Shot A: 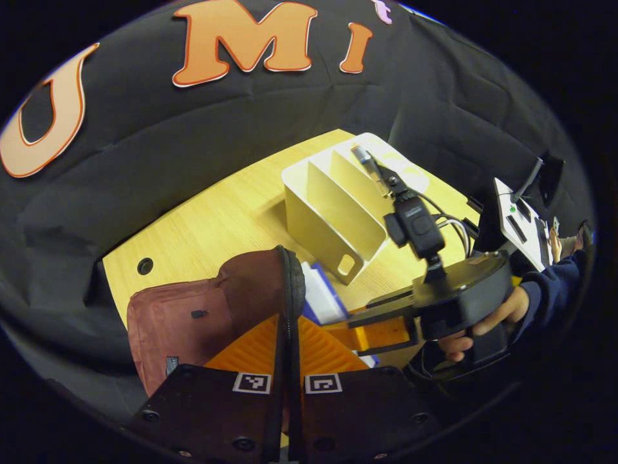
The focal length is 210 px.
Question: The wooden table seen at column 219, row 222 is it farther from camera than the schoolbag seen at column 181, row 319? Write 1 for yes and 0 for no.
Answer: 1

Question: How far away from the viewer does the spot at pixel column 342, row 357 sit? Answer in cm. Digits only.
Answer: 8.6

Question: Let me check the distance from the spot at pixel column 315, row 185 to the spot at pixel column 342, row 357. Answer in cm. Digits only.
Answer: 41.8

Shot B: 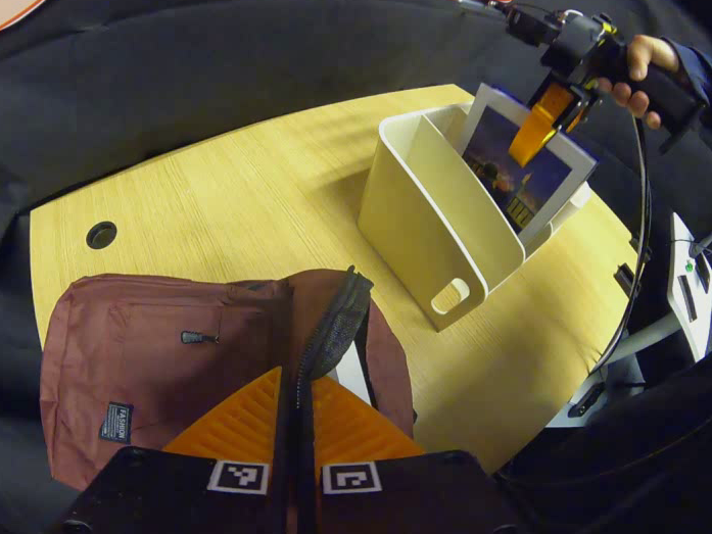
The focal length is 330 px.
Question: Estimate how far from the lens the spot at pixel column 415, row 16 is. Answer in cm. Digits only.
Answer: 43.8

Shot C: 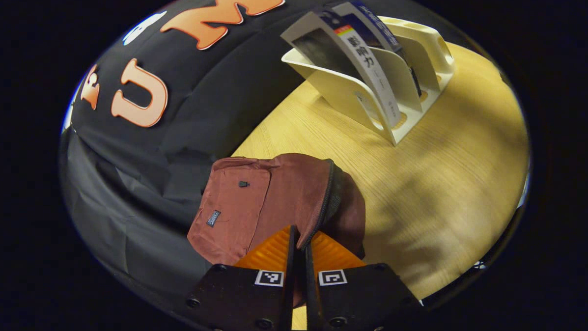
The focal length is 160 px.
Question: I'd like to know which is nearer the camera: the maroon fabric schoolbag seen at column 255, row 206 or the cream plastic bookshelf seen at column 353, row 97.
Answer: cream plastic bookshelf

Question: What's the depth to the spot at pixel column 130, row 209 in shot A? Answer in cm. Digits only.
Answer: 38.5

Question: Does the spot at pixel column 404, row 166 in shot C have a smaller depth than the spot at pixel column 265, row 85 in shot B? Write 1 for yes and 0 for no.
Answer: 1

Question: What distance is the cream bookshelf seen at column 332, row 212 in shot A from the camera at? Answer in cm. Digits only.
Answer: 47.5

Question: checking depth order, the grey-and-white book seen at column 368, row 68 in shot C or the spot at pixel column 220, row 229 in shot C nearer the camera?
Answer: grey-and-white book seen at column 368, row 68 in shot C

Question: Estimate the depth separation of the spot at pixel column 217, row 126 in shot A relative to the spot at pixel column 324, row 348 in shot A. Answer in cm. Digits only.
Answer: 31.6

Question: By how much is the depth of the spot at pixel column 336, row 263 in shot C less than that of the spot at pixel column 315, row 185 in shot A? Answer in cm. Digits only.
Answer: 37.8

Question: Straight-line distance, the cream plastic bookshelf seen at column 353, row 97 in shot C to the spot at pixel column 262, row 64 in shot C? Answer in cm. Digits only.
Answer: 44.5

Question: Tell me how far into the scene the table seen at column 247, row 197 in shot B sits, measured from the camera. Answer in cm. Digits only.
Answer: 48.7

